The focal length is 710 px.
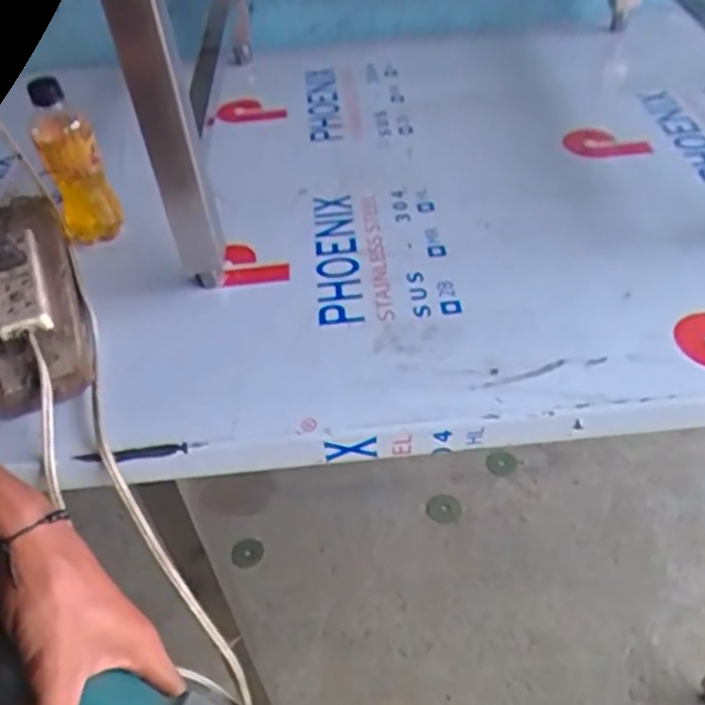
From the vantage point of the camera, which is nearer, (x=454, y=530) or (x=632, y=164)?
(x=632, y=164)

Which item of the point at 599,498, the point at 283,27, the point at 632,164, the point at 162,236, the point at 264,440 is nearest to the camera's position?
the point at 264,440

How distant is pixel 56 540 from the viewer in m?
0.391

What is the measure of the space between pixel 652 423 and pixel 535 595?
87.9cm

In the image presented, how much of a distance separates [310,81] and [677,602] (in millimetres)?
1093

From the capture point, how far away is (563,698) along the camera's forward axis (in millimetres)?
1173

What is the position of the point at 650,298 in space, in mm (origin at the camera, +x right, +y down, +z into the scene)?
(268, -49, 635)

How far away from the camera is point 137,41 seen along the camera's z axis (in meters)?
0.532

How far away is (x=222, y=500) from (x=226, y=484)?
0.108ft

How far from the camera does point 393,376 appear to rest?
590mm

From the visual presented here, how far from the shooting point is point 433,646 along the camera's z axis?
1.253 meters

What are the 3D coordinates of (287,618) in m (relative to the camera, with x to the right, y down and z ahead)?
(-0.122, 0.494, 1.312)

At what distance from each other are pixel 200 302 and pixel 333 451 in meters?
0.283

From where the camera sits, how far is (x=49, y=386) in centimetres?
57.1

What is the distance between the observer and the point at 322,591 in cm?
134.8

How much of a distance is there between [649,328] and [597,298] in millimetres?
55

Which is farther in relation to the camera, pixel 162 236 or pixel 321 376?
pixel 162 236

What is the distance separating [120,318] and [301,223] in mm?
237

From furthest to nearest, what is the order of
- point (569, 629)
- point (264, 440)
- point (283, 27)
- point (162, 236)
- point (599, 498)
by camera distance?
point (599, 498) > point (569, 629) > point (283, 27) > point (162, 236) > point (264, 440)

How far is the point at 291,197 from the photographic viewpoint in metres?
0.816

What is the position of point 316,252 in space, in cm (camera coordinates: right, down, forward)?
(-3.7, -10.4, 73.0)

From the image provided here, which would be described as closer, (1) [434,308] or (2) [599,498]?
(1) [434,308]

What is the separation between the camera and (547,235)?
0.741m
